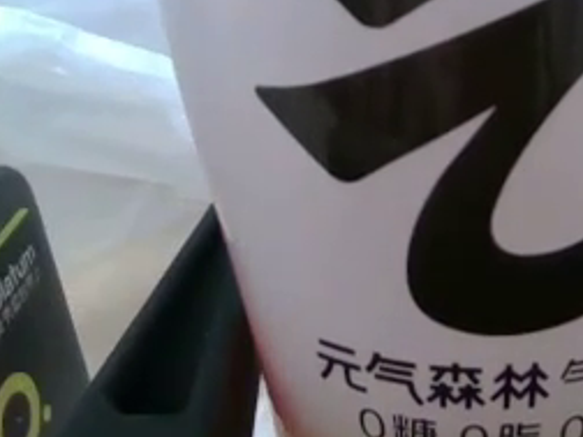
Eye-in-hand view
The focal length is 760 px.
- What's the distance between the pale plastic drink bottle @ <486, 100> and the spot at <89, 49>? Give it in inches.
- Roughly 6.1 inches in a straight line.
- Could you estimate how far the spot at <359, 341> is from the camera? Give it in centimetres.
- About 7.4 centimetres from the camera.
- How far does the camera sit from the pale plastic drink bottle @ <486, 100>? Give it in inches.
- About 2.2 inches.
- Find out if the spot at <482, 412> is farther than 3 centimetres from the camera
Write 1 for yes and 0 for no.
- 1
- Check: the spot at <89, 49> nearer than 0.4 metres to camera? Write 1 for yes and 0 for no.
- 1
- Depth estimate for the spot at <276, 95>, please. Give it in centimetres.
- Depth: 6.2 centimetres.
